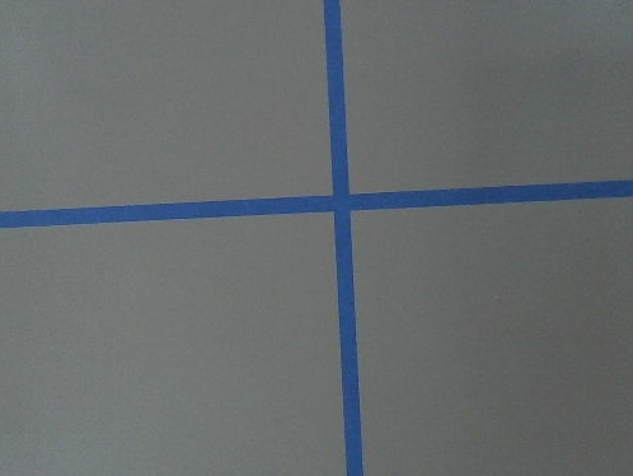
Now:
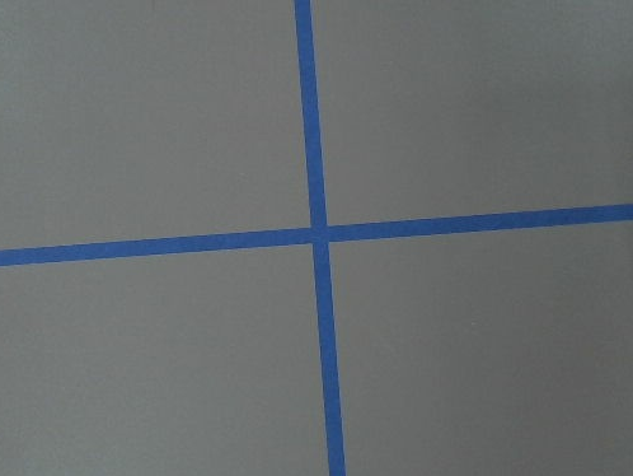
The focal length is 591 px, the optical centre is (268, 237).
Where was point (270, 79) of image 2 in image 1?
[294, 42]
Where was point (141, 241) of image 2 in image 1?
[159, 205]
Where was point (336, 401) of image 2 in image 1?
[354, 372]
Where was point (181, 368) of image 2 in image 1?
[196, 336]
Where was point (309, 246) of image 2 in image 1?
[330, 214]
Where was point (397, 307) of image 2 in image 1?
[418, 278]
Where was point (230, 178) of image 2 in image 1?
[251, 143]
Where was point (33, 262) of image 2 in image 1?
[48, 225]
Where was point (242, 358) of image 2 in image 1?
[259, 327]
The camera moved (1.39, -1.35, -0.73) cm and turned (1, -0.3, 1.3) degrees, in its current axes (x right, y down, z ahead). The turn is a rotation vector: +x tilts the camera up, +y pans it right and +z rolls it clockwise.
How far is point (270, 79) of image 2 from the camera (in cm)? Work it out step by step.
Same point in image 1: (294, 42)
Lens distortion: small
Without the rotation = (294, 42) rotated by (-1, 0.3, -1.3) degrees = (293, 53)
Parallax in y = 53 - 79 = -26 px
Pixels from centre = 53 - 237 = -184 px
Depth = (focal length * move down - pixels from centre * move ahead) / parallax = (591 * (-1.35) - (-184) * (-0.73)) / (-26) = (-797.85 - 134.32) / (-26) = -932.17 / (-26) = 35.9 cm
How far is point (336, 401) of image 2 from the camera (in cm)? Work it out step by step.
Same point in image 1: (354, 372)
Lens distortion: small
Without the rotation = (354, 372) rotated by (-1, 0.3, -1.3) degrees = (361, 381)
Parallax in x = 361 - 336 = 25 px
Pixels from centre = 361 - 268 = 93 px
Depth = (focal length * move right - pixels from centre * move ahead) / parallax = (591 * 1.39 - 93 * (-0.73)) / 25 = (821.49 - (-67.89)) / 25 = 889.38 / 25 = 35.6 cm
